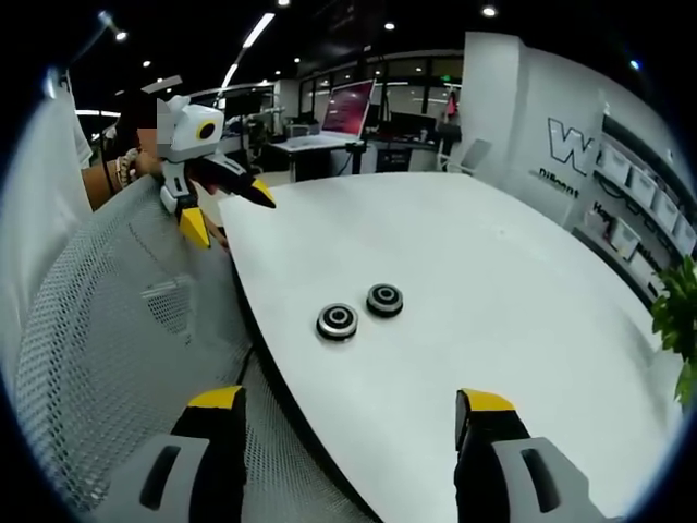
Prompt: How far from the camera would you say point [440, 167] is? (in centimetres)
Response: About 216.1cm from the camera.

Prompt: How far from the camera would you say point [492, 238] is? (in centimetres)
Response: About 47.2cm from the camera.

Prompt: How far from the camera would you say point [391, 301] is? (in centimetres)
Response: About 26.3cm from the camera.

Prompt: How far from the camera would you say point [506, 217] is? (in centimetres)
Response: About 62.3cm from the camera.

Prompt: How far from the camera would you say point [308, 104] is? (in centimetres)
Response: About 376.0cm from the camera.

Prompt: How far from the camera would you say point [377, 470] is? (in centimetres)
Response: About 13.7cm from the camera.

